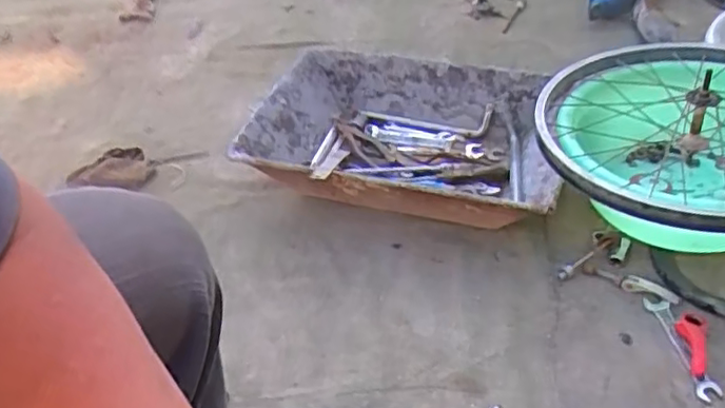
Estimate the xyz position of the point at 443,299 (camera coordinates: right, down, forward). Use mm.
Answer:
(106, 126, 861)

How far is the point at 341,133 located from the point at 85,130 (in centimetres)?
55.3

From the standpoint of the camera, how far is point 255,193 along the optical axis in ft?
3.540

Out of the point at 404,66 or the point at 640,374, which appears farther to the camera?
the point at 404,66

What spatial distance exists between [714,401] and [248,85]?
96.4 centimetres

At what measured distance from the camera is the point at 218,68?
1.409 metres

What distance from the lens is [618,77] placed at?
3.114ft

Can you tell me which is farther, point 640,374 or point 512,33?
point 512,33

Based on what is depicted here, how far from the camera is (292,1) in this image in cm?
164.8

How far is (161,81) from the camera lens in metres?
1.357

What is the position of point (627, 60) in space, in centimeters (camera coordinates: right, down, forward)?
(38.0, -20.5, 94.0)

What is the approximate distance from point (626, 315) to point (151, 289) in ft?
2.104

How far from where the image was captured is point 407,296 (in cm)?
87.3

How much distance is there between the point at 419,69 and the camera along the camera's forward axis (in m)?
1.101

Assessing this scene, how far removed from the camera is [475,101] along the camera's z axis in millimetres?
1075

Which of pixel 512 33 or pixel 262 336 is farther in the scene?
pixel 512 33

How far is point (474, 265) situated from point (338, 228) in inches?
8.25

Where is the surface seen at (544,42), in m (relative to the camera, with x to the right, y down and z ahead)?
(0.336, -0.297, 1.217)

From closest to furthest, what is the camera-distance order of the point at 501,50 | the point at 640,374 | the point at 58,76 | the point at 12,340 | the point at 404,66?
the point at 12,340
the point at 640,374
the point at 404,66
the point at 501,50
the point at 58,76

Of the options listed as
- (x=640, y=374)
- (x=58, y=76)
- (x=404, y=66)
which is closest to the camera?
(x=640, y=374)

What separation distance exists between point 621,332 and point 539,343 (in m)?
0.100

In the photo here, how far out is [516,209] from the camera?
83.9 cm

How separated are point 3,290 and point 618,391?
0.668m
